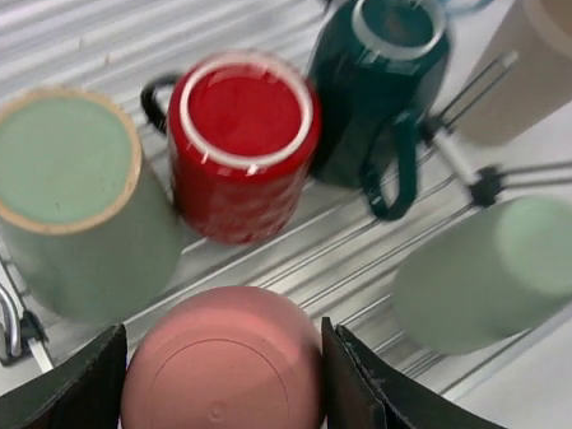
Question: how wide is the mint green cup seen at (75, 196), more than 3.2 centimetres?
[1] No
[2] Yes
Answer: [2]

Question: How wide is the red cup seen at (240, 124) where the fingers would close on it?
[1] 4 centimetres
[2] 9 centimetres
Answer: [2]

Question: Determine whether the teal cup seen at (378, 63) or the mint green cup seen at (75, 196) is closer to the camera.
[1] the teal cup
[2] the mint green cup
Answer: [2]

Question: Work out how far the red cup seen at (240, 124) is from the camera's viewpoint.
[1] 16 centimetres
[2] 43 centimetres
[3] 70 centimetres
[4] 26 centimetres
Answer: [4]

